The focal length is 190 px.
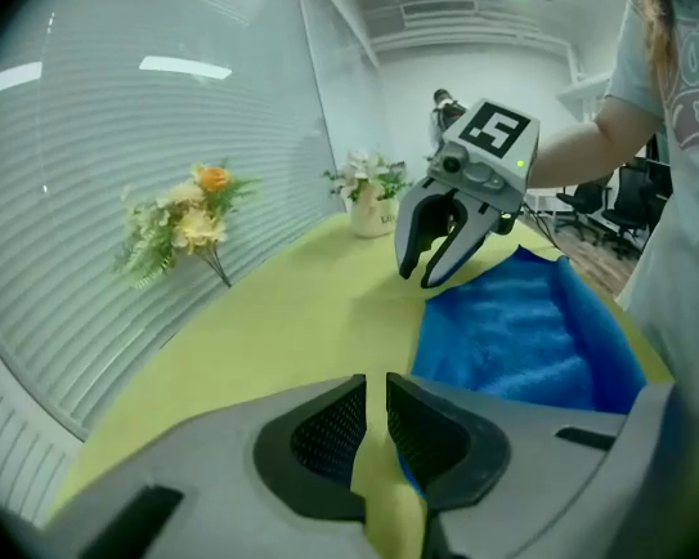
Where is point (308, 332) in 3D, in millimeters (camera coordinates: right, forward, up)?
(-44, 204, -57)

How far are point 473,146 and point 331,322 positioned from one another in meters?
0.227

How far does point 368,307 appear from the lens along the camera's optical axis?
0.217 m

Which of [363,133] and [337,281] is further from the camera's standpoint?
[363,133]

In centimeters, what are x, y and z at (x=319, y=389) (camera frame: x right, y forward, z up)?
(-1.6, 9.0, -5.5)

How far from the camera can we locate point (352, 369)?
6.00 inches

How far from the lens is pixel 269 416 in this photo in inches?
2.58

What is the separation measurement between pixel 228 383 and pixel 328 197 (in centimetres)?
75.6

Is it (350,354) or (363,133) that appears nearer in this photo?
(350,354)

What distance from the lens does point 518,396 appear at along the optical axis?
8.5cm

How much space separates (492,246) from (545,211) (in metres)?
3.384

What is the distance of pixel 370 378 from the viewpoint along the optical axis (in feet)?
0.463

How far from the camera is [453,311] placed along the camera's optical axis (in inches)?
6.66

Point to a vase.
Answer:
[370,213]

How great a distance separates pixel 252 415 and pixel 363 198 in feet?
1.251

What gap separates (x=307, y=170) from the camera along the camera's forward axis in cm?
63.7

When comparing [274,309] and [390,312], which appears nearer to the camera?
[390,312]

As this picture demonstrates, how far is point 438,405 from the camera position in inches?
2.63
